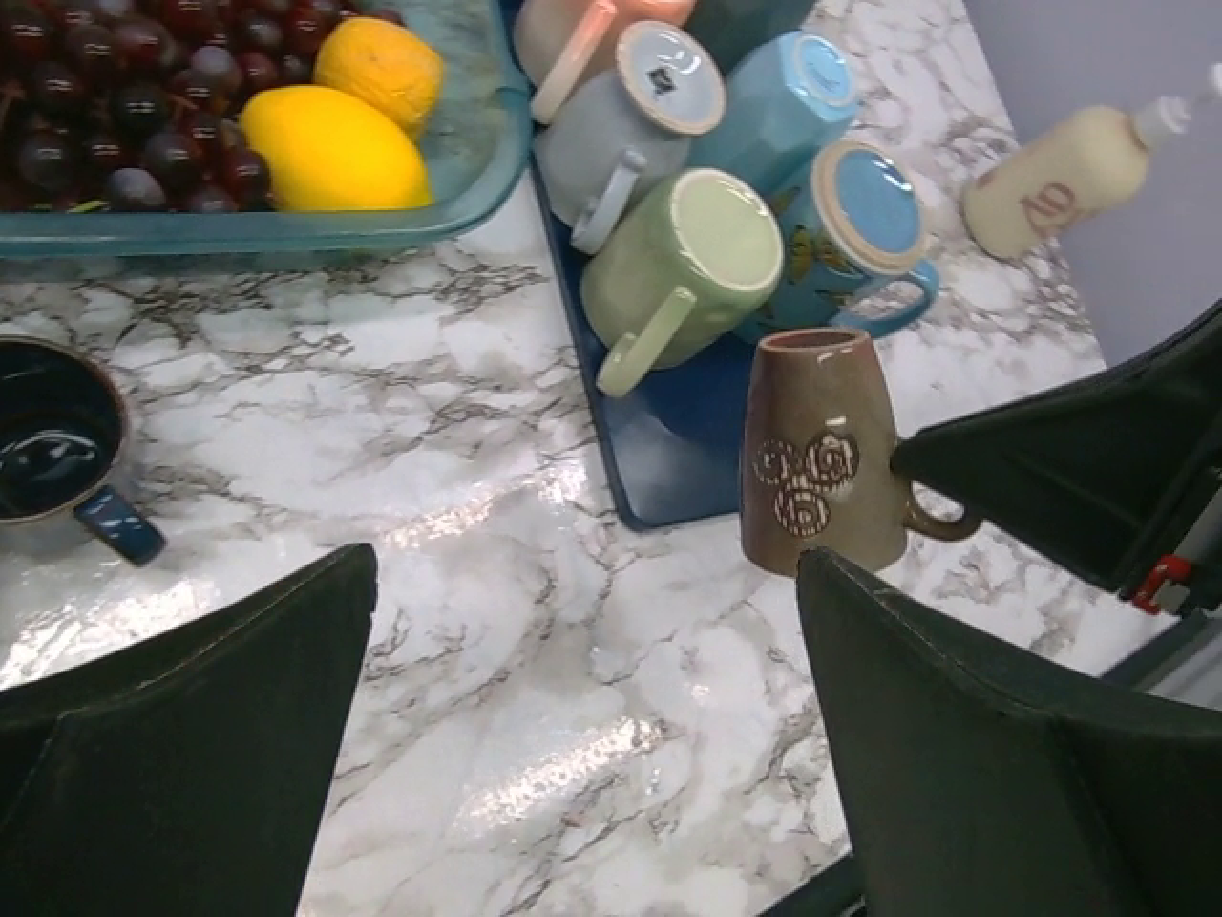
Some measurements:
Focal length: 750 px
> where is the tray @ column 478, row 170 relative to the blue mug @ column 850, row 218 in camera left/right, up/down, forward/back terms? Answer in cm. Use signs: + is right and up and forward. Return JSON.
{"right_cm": -19.0, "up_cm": 0.4, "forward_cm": -5.5}
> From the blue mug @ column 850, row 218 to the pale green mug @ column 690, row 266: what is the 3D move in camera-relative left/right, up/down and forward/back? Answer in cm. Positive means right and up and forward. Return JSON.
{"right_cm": -8.9, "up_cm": -3.4, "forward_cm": -2.8}
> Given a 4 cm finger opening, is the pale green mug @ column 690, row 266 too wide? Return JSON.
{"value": true}
